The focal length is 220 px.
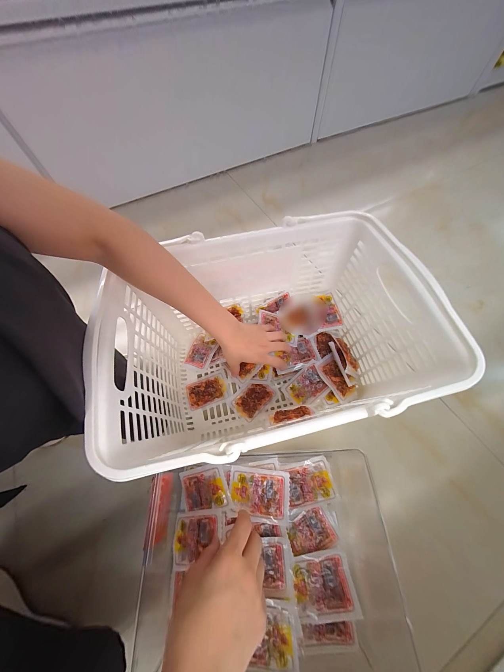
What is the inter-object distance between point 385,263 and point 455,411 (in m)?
0.338

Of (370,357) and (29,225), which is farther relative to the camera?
(370,357)

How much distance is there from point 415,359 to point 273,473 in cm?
27.6

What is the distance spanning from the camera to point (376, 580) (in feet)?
1.016

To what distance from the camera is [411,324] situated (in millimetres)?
317

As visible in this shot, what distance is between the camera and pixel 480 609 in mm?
312

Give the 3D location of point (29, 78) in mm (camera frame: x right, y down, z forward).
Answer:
(-622, -720, 615)

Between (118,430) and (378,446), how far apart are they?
438mm

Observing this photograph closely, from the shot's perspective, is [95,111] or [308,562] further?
[95,111]

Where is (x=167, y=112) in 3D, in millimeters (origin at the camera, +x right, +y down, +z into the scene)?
(-309, -822, 809)

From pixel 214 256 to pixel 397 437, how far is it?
1.568 feet

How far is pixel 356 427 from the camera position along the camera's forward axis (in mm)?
430

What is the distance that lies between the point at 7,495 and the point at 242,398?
1.106 ft

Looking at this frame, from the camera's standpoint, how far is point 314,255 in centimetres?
41.7

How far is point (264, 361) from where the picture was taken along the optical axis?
0.401m

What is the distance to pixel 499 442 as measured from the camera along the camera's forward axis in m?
0.417

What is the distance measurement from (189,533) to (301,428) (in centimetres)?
27.1

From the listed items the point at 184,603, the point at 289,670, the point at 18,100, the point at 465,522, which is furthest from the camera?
the point at 18,100

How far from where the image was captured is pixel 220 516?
12.98 inches

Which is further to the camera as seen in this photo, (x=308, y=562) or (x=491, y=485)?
(x=491, y=485)

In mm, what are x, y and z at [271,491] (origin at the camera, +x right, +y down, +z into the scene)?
(29, 239, 337)

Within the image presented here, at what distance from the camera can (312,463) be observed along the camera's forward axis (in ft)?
1.216

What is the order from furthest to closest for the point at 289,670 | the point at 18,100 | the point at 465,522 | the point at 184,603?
the point at 18,100
the point at 465,522
the point at 289,670
the point at 184,603
